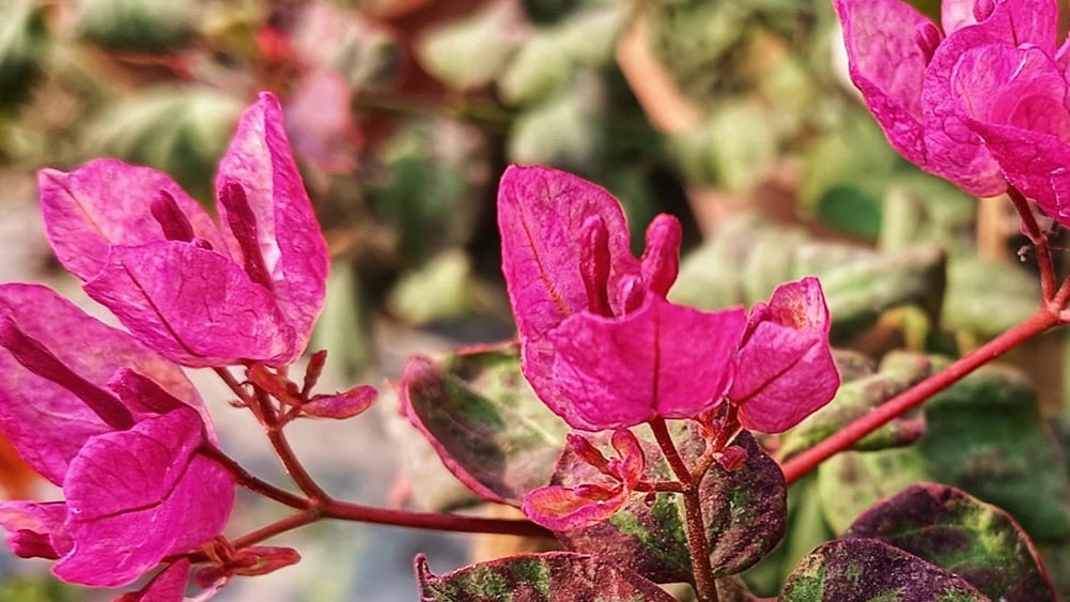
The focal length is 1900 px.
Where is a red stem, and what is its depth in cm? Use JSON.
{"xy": [961, 368], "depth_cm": 23.5}
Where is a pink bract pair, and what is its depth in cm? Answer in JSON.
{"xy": [637, 326], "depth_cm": 19.3}
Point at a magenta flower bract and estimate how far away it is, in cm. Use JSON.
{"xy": [985, 92], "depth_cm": 21.5}
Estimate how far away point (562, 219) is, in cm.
21.7
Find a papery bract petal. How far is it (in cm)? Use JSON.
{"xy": [276, 216], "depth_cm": 22.8}
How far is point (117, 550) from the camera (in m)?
0.22
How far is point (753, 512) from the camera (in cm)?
23.3
